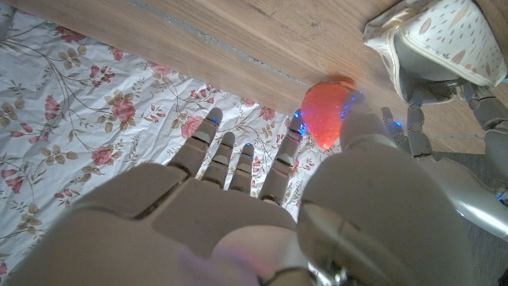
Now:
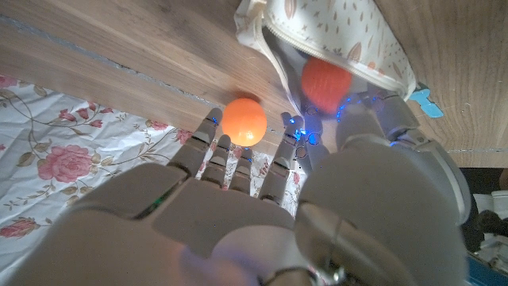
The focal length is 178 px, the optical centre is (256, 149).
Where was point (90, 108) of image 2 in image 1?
[207, 89]
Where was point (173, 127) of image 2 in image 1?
[258, 104]
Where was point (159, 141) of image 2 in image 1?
[248, 115]
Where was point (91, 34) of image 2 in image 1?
[249, 41]
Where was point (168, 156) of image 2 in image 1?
[254, 129]
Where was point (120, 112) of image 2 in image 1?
[224, 92]
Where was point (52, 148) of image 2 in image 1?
[188, 117]
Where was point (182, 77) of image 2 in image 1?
[295, 66]
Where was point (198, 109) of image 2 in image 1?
[292, 90]
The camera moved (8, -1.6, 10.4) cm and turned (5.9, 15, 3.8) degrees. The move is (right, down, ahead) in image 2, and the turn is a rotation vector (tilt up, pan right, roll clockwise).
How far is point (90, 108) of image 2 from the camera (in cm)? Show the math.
Match in image 1: (207, 89)
Lens distortion: small
Corrected for the turn = (207, 89) rotated by (-5.9, -15, -3.8) degrees = (150, 108)
Parallax in x = 150 - 90 = 60 px
Pixels from centre = 150 - 256 = -106 px
Depth = (focal length * move right - pixels from centre * move ahead) / parallax = (178 * 8 - (-106) * 10.4) / 60 = (1424 - (-1102.4)) / 60 = 2526.4 / 60 = 42.1 cm
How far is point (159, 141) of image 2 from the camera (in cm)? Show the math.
Match in image 1: (248, 115)
Lens distortion: small
Corrected for the turn = (248, 115) rotated by (-5.9, -15, -3.8) degrees = (198, 135)
Parallax in x = 198 - 159 = 39 px
Pixels from centre = 198 - 256 = -58 px
Depth = (focal length * move right - pixels from centre * move ahead) / parallax = (178 * 8 - (-58) * 10.4) / 39 = (1424 - (-603.2)) / 39 = 2027.2 / 39 = 52.0 cm
